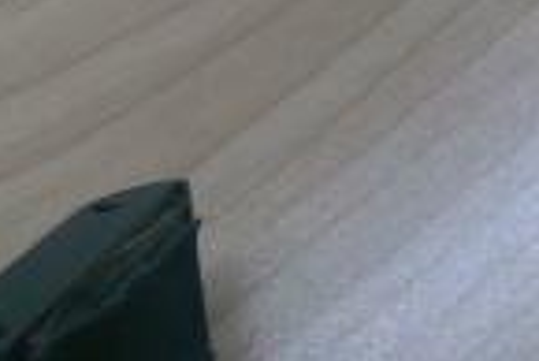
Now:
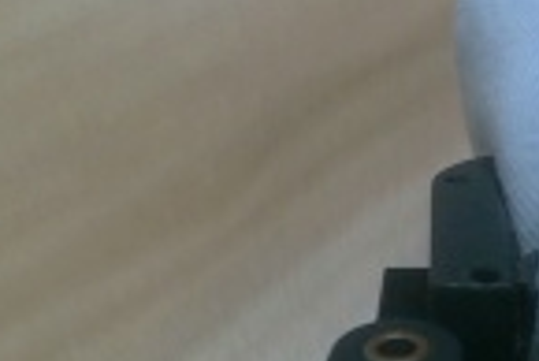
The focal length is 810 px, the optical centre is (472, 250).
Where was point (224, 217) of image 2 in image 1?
out of view
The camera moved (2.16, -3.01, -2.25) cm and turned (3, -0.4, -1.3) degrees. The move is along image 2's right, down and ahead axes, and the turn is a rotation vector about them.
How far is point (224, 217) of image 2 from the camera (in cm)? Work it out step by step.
In image 1: out of view, so can't triangulate
Estimated depth ≈ 15.0 cm
